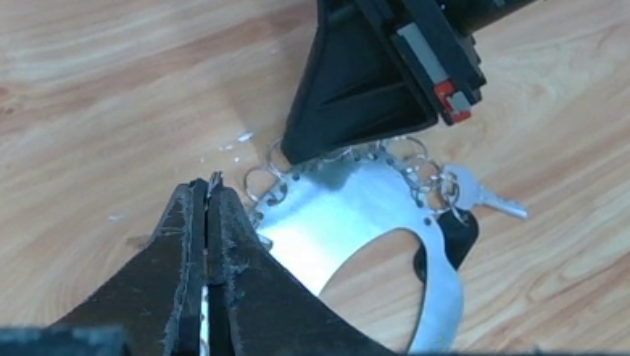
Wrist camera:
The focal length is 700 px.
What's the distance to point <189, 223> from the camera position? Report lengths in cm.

12.2cm

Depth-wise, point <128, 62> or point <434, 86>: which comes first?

Point <434, 86>

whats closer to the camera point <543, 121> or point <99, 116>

Point <99, 116>

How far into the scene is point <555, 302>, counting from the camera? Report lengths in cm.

39.4cm

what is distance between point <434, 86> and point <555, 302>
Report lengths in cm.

16.5cm

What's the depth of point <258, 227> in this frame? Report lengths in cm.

34.8cm

